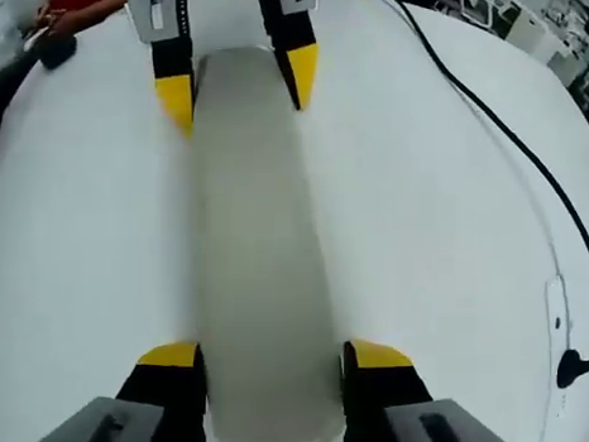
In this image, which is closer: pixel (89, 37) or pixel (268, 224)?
pixel (268, 224)

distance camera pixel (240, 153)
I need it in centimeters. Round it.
13

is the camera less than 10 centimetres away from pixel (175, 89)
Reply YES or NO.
NO

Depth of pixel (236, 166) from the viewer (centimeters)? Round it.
13

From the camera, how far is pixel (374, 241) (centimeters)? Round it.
15

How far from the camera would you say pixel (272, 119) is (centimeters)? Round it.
14

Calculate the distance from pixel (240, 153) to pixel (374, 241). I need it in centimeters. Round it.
9

